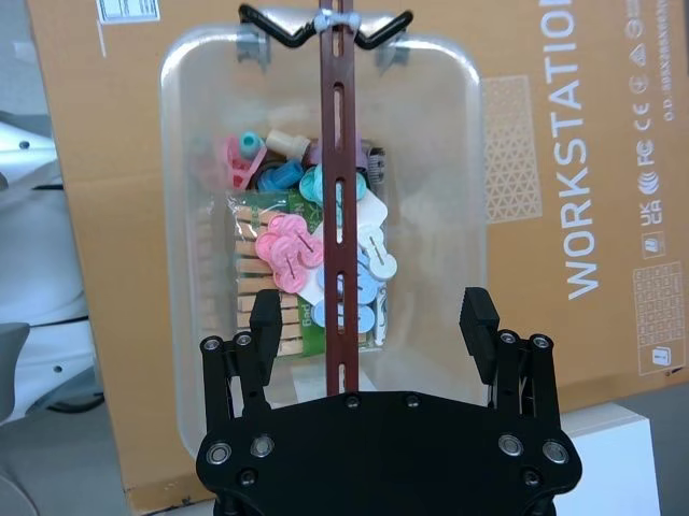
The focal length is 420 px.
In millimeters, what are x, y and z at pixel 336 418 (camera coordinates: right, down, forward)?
(-2, 45, 117)

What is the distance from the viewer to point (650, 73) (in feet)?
1.506

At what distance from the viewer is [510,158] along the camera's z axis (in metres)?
0.436

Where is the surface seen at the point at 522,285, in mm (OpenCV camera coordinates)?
(192, 29, 449)

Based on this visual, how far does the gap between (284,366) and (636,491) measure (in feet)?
1.324

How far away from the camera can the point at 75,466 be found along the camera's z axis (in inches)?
33.69

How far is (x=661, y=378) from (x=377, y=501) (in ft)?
1.760

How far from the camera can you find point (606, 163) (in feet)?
1.486

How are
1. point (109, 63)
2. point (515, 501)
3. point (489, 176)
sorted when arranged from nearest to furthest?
point (515, 501) → point (109, 63) → point (489, 176)

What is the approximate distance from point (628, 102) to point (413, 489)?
51.3 centimetres

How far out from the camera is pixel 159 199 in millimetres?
385

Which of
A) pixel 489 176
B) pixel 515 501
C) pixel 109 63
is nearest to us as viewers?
pixel 515 501

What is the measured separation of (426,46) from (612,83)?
317mm

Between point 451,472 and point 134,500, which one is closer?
point 451,472

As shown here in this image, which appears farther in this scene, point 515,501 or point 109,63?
point 109,63

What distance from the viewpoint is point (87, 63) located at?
14.50 inches

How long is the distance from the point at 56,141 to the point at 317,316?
27.7 cm

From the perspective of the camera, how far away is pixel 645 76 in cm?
45.8

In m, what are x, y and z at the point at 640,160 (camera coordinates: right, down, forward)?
(0.327, -0.107, 0.459)

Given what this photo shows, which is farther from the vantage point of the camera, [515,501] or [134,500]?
[134,500]

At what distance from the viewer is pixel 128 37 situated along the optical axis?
373 mm

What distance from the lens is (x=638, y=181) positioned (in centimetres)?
46.0

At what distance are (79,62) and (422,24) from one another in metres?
0.319
